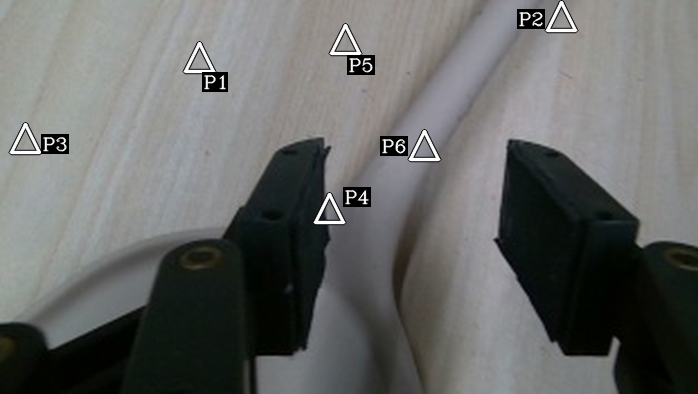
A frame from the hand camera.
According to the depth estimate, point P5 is 14.7 cm from the camera.
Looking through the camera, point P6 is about 14.0 cm away.
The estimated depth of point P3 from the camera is 13.8 cm.
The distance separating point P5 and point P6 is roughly 4.1 cm.
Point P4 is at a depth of 13.6 cm.
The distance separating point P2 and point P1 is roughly 11.3 cm.
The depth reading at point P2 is 15.0 cm.
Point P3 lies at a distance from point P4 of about 8.5 cm.
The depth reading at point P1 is 14.5 cm.
